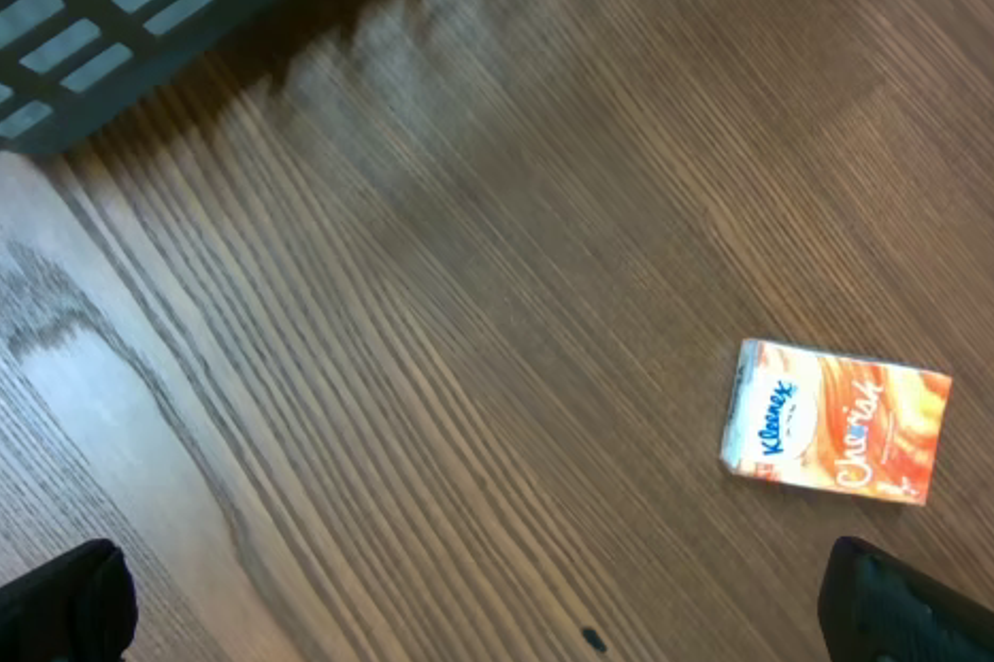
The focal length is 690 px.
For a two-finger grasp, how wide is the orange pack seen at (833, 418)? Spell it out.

Five centimetres.

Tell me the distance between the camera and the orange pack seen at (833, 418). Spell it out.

Twenty-six centimetres.

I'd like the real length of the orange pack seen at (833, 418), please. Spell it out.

Seven centimetres.

